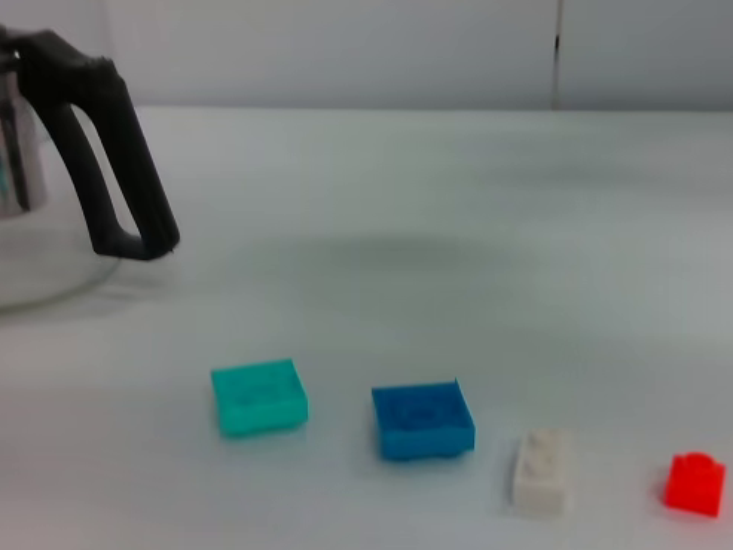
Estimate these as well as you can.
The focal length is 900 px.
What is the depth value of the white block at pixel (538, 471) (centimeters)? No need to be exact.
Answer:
around 28 cm
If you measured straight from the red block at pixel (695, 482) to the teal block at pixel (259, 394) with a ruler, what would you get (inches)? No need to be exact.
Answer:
around 6 in
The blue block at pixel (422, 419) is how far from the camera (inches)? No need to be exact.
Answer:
around 12 in
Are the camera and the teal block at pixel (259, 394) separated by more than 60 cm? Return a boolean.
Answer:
false
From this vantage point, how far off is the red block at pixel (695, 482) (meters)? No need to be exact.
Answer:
around 0.28 m
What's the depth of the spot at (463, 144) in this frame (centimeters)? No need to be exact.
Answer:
around 68 cm
